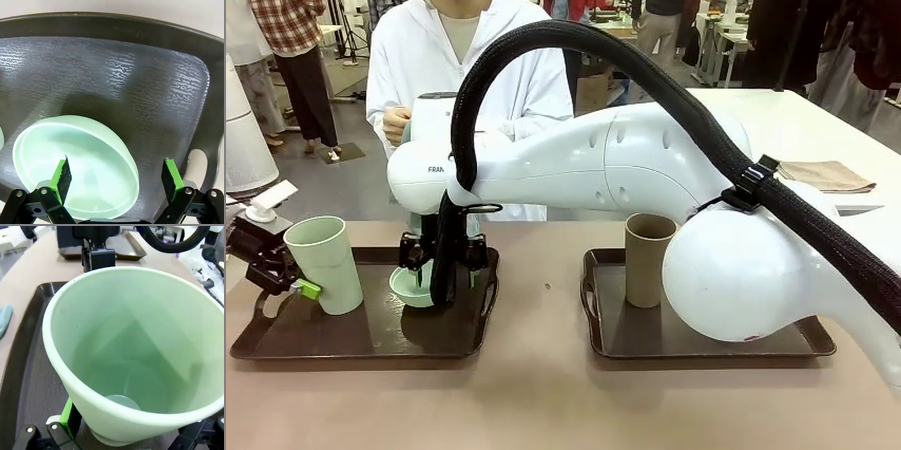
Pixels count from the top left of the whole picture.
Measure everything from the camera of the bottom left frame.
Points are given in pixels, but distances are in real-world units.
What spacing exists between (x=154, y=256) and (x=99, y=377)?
57.1 centimetres

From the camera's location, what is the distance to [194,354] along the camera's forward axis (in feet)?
0.332

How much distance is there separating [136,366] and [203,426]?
0.269ft

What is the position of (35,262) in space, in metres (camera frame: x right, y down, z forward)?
(-0.248, -0.245, 0.473)

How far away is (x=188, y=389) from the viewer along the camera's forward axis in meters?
0.100

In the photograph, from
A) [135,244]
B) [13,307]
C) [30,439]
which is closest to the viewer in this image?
[30,439]

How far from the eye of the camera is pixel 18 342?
22.7 centimetres

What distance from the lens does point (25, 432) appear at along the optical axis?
0.263 ft

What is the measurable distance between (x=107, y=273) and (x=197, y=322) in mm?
64

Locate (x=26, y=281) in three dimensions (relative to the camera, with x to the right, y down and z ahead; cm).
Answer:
(-22.4, -14.8, 38.7)

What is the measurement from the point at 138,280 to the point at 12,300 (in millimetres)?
333

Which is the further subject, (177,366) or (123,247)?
(123,247)

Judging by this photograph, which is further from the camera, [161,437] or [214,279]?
[214,279]

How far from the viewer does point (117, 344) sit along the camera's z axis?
0.139 m

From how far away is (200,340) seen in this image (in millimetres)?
96

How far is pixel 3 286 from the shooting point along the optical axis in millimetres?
369

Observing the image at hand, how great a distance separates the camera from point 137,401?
168 millimetres
